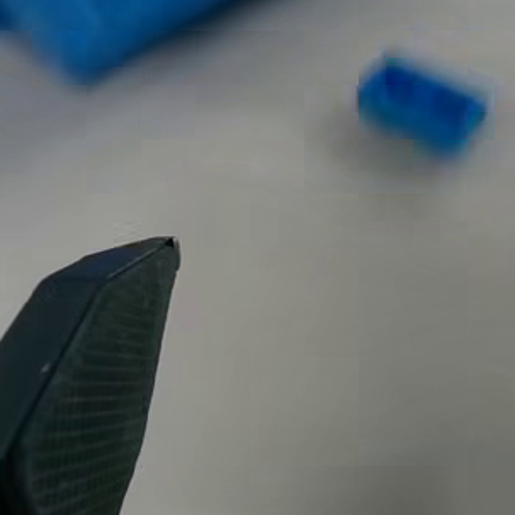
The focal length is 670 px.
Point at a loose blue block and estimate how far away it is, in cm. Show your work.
Position in the image: (424, 106)
Edges: (363, 80), (475, 132)
Apparent span = sqrt((475 - 363)^2 + (132 - 80)^2) = 123 px
Actual span ≈ 3.2 cm
Distance from the camera = focal length * actual span / apparent span = 670 * 3.2 / 123 = 17.4 cm
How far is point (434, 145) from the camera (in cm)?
16.3
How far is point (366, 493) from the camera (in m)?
0.102
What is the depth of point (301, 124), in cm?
17.1
